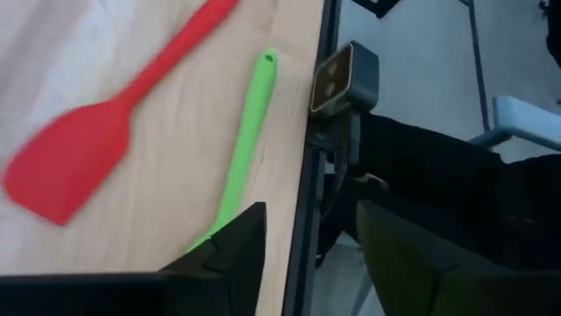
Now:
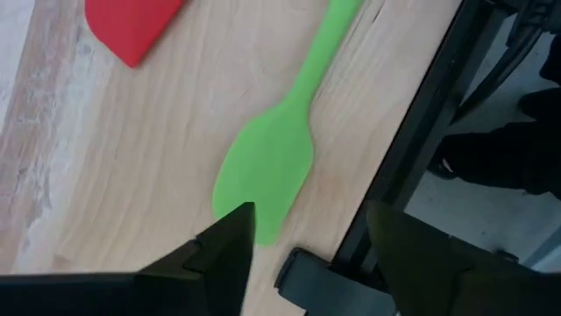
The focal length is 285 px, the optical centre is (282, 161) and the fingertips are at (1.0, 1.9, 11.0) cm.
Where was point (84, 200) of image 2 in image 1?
out of view
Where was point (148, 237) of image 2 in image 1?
out of view
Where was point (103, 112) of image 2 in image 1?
out of view
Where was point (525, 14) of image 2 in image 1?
[336, 158]
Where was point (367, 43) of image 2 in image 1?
[260, 178]
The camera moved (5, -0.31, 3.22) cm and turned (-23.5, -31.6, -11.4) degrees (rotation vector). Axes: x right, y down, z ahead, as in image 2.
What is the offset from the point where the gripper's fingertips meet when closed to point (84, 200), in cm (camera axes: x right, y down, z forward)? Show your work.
Match in image 1: out of view, so can't triangulate
Depth by eye: about 14.3 cm
Right of the camera: about -10.1 cm
Down from the camera: about 2.0 cm
From the fingertips = (right, down, depth) - fingertips = (-10.1, 2.0, 14.3) - (1.0, 1.9, 11.0) = (-11.1, 0.1, 3.3) cm
Between the fingers? no
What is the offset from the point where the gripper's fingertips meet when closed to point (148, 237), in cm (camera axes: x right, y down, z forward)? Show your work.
Match in image 1: out of view, so can't triangulate
Depth by eye: about 14.1 cm
Right of the camera = (x - centre x) * depth / focal length = (148 - 282) * 14.1 / 285 = -6.6 cm
Down from the camera = (y - centre y) * depth / focal length = (237 - 161) * 14.1 / 285 = 3.8 cm
From the fingertips = (right, down, depth) - fingertips = (-6.6, 3.8, 14.1) - (1.0, 1.9, 11.0) = (-7.6, 1.9, 3.1) cm
Between the fingers? no
